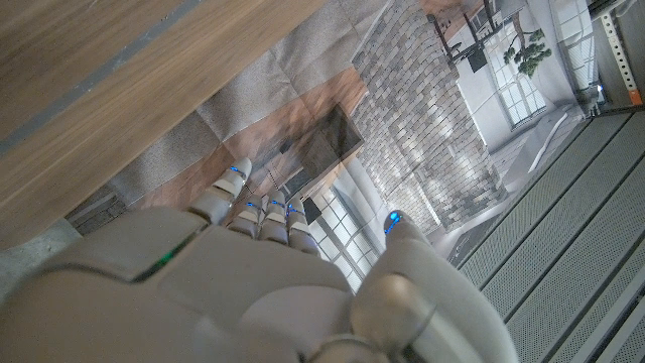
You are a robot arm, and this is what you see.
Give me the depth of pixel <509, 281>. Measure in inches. 50.2 inches from the camera.
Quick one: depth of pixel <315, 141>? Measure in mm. 582 millimetres.
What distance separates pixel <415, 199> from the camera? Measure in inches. Its depth is about 26.8 inches.
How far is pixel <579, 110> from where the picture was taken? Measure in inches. About 33.1 inches from the camera.
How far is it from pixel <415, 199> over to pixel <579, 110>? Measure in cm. My estimate is 76.8 centimetres.
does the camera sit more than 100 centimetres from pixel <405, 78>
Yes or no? No.
